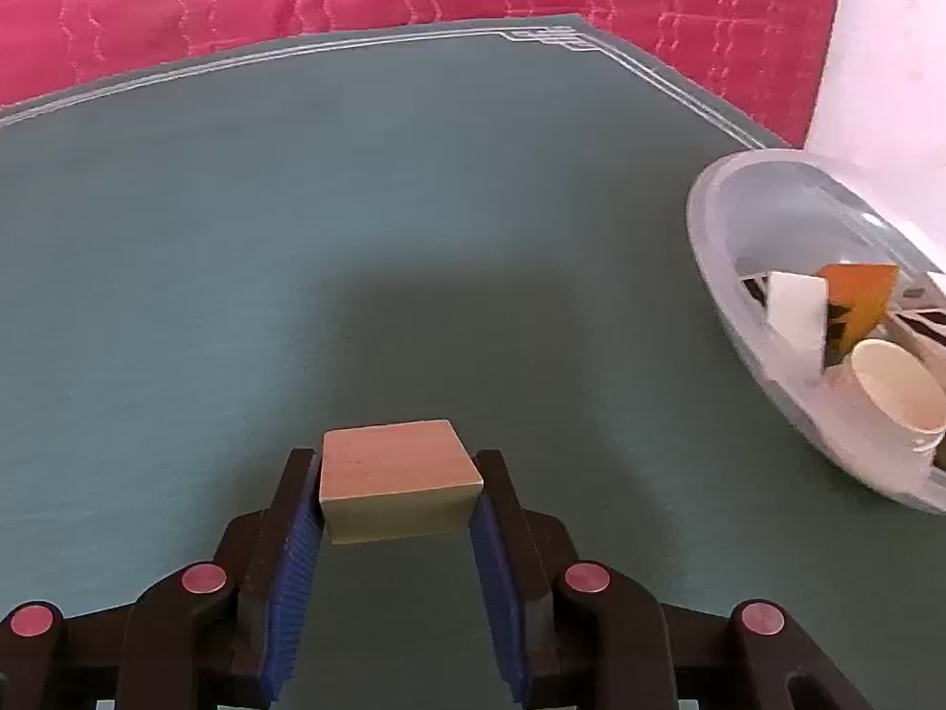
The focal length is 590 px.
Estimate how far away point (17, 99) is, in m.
0.40
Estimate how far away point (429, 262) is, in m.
0.24
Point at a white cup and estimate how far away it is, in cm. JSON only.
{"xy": [878, 380], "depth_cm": 16.0}
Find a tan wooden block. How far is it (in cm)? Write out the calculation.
Position in the image: (405, 479)
Endpoints: (319, 488), (477, 473)
Size in pixels = √((477 − 319)² + (488 − 473)²) = 159 px
True size ≈ 3.0 cm
Depth = focal length × true size / size in pixels = 590 × 3.0 / 159 = 11.1 cm
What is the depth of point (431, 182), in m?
0.29
